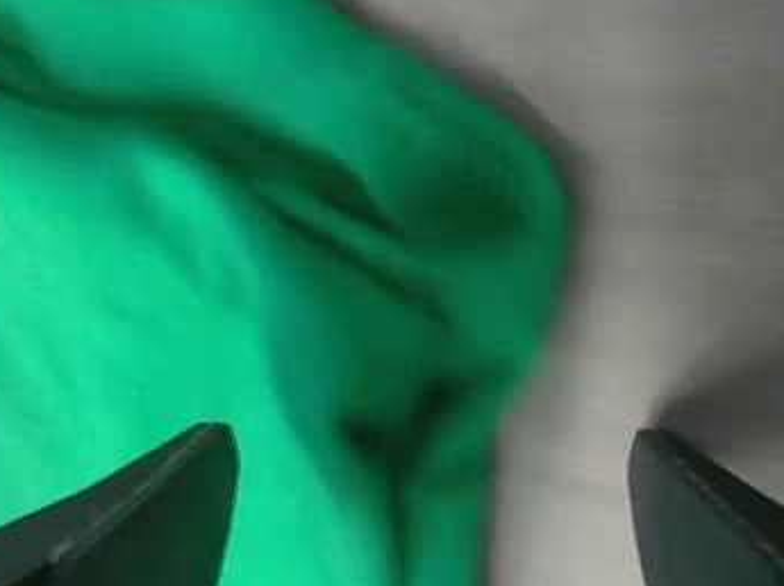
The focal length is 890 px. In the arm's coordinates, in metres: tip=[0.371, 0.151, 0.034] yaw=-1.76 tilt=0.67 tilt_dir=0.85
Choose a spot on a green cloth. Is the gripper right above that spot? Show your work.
Green cloth: at (139, 214)
Where the gripper would land: (462, 415)
Gap right in the picture ≈ -0.060 m
Gap up in the picture ≈ 0.028 m
Picture right, in the arm's axes = (cos(yaw), sin(yaw)) = (cos(-1.76), sin(-1.76)) = (-0.188, -0.982)
Picture up, in the arm's axes = (-sin(yaw), cos(yaw)) = (0.982, -0.188)
Move = gap right × picture right + gap up × picture up = -0.060 × (-0.188, -0.982) + 0.028 × (0.982, -0.188) = (0.039, 0.054) m
Goal = tip + move = (0.371, 0.151) + (0.039, 0.054) = (0.410, 0.205) m
Distance to move = √(0.039² + 0.054²) = 0.067 m
Lined up (within 0.02 m)? 0.067 ≥ 0.02, so no
